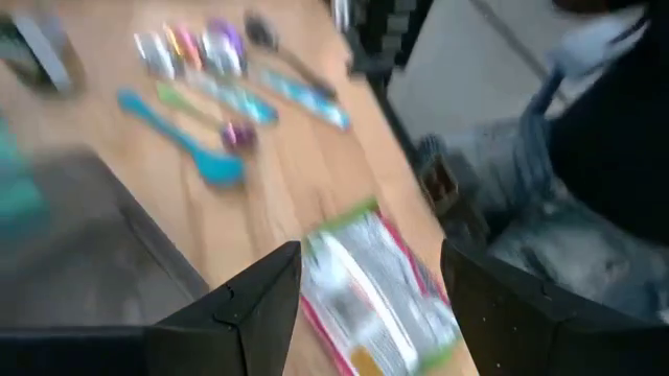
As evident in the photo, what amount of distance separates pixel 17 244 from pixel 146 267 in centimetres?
8.6

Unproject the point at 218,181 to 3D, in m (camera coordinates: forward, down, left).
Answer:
(0.321, -0.010, 0.112)

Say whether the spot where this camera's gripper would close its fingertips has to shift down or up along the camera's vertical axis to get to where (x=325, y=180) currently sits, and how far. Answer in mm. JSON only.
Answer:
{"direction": "up", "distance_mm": 31}

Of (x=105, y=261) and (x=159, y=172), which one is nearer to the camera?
(x=105, y=261)

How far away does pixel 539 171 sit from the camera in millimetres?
557

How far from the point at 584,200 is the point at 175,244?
22.90 inches

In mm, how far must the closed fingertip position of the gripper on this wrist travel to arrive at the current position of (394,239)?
197

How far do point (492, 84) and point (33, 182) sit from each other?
1.990 m

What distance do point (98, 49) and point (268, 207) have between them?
287 millimetres

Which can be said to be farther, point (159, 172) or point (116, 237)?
point (159, 172)

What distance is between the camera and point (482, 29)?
2.113 metres

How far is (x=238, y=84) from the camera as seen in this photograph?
0.396 metres

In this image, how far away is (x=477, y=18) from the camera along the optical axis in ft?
7.124

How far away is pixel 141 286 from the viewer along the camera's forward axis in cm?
26.3

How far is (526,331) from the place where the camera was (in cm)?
6.5

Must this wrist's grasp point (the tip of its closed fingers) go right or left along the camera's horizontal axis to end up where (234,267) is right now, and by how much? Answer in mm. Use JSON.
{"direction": "left", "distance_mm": 97}

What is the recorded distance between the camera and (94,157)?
230 mm

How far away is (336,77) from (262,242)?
24.5 cm

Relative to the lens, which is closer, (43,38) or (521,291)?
(521,291)

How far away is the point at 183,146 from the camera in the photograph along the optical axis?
13.31 inches

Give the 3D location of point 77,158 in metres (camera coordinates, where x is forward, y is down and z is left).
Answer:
(0.229, -0.023, 0.177)

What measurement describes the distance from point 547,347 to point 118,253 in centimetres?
30.4

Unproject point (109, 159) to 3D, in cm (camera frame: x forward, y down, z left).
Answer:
(31.7, -3.0, 21.5)

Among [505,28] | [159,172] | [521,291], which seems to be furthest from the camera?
[505,28]

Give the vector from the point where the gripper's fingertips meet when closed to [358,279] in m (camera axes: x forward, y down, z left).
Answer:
(0.147, 0.048, -0.006)

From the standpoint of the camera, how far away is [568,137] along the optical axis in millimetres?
548

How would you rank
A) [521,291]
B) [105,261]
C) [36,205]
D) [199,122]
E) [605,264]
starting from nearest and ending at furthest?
[521,291], [36,205], [105,261], [199,122], [605,264]
